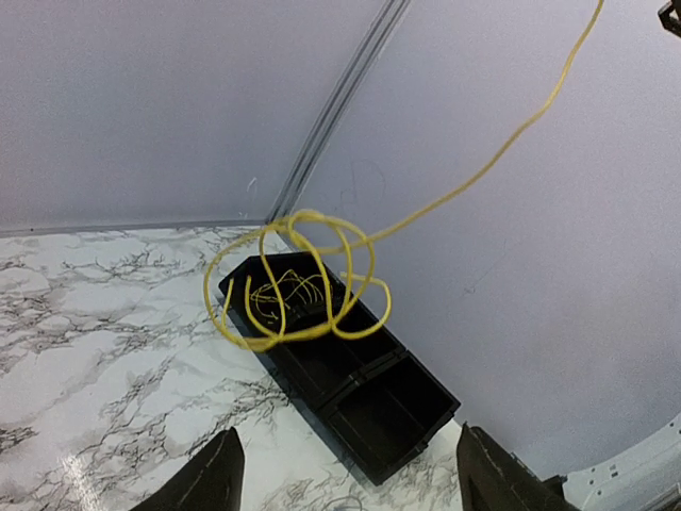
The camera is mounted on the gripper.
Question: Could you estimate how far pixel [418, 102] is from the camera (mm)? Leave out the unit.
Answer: 626

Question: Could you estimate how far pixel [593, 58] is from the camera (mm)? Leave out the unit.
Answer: 421

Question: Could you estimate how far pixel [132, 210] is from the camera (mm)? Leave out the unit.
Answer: 560

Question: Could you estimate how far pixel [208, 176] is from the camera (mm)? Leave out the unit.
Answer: 640

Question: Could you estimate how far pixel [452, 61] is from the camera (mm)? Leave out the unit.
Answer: 574

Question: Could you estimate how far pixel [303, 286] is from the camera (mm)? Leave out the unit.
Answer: 550

